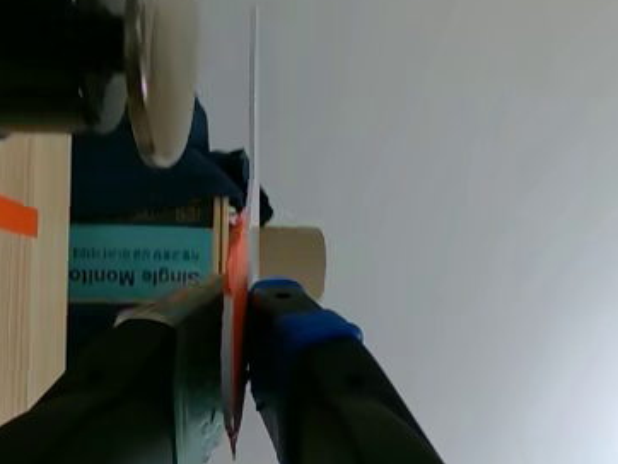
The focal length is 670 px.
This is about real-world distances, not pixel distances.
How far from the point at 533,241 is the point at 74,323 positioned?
94.4 centimetres

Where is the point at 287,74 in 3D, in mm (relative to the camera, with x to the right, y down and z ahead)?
(-34, -248, 1078)

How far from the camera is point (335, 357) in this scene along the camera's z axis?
3.82 inches

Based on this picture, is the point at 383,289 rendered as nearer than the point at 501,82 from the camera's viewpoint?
No

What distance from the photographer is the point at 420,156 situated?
116.1cm

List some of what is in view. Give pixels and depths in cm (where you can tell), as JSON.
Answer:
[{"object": "disc", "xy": [255, 118]}, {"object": "metal top plate", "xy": [163, 33], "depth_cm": 12.8}]

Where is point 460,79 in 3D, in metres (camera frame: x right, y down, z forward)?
(0.240, -0.241, 1.083)

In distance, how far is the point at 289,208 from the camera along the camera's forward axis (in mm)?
1224

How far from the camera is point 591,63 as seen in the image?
3.506 feet

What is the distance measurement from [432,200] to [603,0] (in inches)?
16.14

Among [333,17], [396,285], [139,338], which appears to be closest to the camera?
[139,338]

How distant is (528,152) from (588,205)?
6.60 inches

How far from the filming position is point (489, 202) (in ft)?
3.980

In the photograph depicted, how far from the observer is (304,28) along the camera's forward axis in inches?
40.84

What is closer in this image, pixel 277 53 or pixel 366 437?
pixel 366 437

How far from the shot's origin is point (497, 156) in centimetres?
116.1

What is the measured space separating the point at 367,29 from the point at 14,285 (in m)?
0.754

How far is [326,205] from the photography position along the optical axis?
121.8 centimetres
